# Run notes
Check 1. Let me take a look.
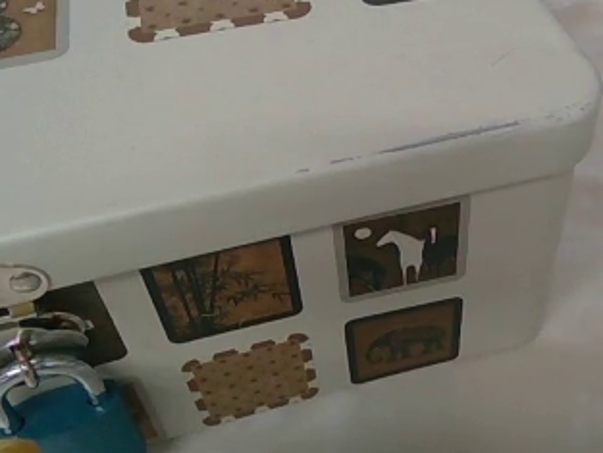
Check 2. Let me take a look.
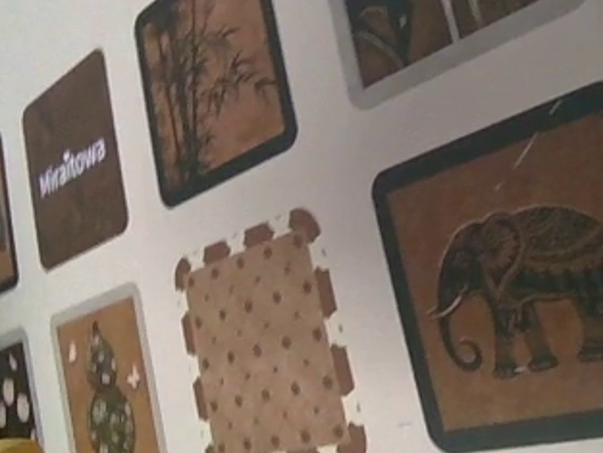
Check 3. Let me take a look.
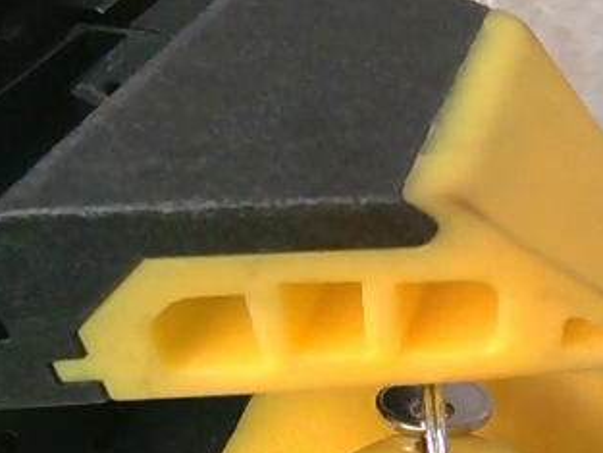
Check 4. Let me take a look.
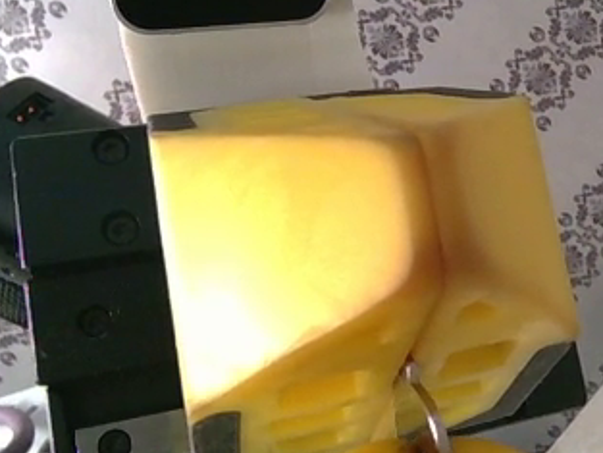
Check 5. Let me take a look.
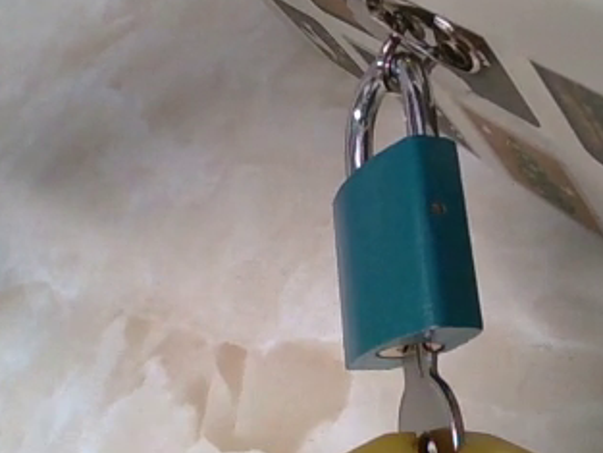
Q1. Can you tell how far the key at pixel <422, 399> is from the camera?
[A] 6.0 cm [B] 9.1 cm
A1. B

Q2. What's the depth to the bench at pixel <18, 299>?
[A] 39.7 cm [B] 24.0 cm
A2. B

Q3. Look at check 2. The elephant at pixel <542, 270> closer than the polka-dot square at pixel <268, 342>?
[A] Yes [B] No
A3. A

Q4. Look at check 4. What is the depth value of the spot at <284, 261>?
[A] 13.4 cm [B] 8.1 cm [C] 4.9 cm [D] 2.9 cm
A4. B

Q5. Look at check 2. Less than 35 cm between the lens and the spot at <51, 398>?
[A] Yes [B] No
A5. A

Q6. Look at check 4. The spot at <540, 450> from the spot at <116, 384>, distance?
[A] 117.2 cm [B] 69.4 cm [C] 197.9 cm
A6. B

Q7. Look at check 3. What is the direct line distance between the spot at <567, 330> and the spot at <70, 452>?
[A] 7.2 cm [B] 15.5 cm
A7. A

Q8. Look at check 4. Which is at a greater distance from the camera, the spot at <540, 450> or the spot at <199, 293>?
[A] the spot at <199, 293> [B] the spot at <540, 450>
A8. B

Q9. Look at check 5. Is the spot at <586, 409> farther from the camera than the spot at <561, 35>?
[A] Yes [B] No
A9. A

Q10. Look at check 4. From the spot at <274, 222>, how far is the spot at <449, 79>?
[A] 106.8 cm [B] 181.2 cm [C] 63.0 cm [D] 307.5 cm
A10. C

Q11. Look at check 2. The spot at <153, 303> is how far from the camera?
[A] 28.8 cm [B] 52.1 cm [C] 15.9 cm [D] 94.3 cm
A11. C

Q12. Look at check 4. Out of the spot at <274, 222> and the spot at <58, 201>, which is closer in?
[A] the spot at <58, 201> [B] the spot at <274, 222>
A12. B

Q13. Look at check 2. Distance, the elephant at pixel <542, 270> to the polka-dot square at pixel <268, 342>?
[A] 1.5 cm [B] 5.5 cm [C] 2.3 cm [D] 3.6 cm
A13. B

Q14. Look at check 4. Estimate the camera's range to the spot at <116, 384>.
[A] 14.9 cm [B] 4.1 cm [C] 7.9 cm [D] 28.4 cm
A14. A

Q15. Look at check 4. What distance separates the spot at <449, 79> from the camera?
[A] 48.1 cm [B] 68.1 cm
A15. B

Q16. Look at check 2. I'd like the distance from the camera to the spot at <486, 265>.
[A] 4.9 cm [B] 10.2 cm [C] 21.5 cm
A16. B

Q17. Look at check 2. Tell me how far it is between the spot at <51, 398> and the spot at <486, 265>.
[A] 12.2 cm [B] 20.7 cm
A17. A

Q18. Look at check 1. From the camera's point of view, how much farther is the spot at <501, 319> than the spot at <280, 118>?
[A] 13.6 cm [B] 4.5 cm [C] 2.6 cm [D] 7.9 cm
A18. B

